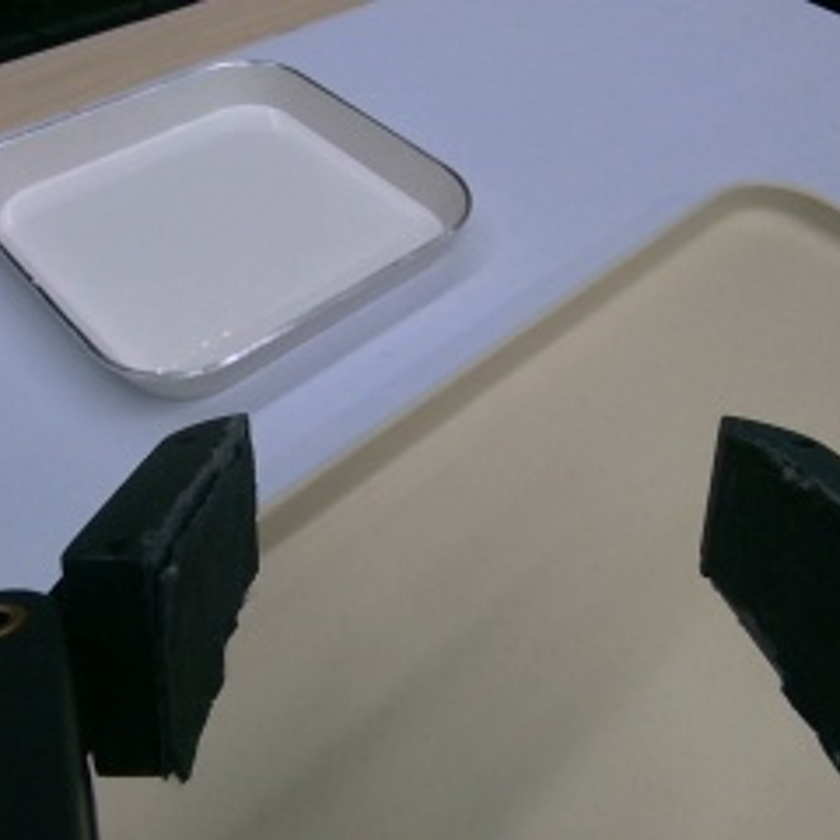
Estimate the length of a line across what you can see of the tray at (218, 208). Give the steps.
Physical size ≈ 15.2 cm
Edge pixels: (49, 302), (361, 114)
Size in pixels = sqrt((361 - 49)^2 + (302 - 114)^2) = 364 px
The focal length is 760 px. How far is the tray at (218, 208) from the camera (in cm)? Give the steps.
Depth = focal length * physical size / size in pixels = 760 * 15.2 / 364 = 31.7 cm
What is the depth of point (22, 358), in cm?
26.1
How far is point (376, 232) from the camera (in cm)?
31.1
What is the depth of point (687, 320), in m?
0.282
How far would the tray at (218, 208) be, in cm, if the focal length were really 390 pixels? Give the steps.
Depth = focal length * physical size / size in pixels = 390 * 15.2 / 364 = 16.3 cm
